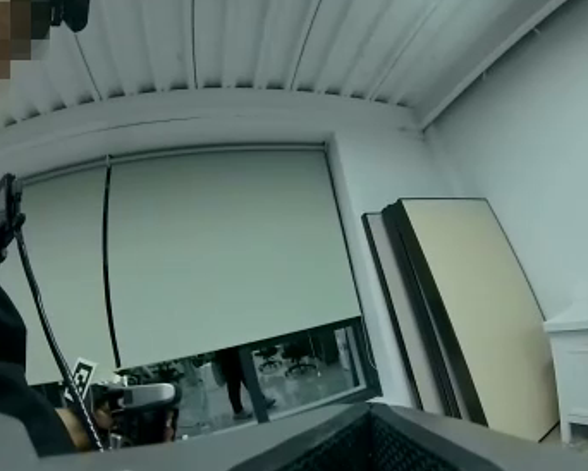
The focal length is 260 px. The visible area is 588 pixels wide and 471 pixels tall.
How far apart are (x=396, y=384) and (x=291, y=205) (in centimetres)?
164.0

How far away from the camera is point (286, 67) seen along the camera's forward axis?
6.415 feet

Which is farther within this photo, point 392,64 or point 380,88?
point 380,88

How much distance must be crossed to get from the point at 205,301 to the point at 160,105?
1.492 m

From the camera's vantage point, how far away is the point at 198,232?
6.525 feet

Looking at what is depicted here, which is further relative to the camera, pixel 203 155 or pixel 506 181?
pixel 203 155

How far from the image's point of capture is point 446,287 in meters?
1.341

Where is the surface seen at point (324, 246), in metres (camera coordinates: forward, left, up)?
(2.118, -0.238, -0.088)

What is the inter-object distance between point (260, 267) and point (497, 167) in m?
2.067

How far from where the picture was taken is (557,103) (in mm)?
1140

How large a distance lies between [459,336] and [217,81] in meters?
2.480

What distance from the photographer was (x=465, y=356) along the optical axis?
1122mm

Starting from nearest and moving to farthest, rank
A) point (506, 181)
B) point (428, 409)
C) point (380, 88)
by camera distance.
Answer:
1. point (428, 409)
2. point (506, 181)
3. point (380, 88)

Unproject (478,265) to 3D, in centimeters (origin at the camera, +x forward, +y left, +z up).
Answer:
(144.8, -122.9, -17.4)

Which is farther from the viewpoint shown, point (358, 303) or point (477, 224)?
point (358, 303)

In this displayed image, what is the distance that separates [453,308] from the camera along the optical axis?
127.4 cm

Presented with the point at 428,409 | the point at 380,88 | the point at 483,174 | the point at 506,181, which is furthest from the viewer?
the point at 380,88

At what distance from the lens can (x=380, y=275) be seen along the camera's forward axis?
1.790 m

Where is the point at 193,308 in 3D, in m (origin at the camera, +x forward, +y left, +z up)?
(1.814, 0.715, -0.484)

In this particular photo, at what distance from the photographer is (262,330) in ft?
6.031

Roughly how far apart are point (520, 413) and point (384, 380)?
1.053 metres

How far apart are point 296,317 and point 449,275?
44.76 inches

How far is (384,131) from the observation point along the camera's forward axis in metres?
2.358
